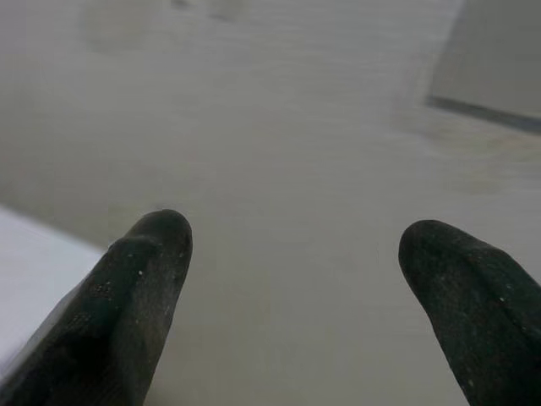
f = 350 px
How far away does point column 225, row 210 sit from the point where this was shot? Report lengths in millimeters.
approx. 302 mm
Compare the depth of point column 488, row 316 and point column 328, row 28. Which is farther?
point column 328, row 28
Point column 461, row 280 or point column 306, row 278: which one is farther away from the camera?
point column 306, row 278
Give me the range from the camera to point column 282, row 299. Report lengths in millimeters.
approx. 320 mm
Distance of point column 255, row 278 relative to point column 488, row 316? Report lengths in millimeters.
approx. 268 mm
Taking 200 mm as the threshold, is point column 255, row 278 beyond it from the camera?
yes
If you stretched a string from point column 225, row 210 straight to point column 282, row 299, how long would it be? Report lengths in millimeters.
approx. 101 mm
